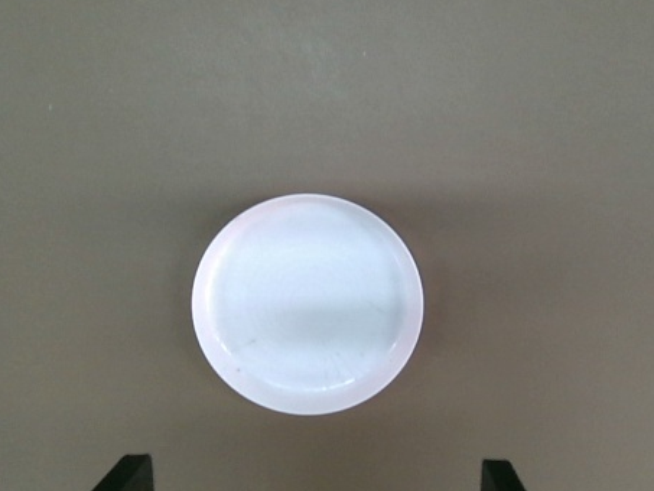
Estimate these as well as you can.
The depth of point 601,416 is 48.1 cm.
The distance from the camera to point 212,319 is 45.8 cm.
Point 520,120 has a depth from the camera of 43.5 cm.
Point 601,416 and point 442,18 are 36.7 cm apart.
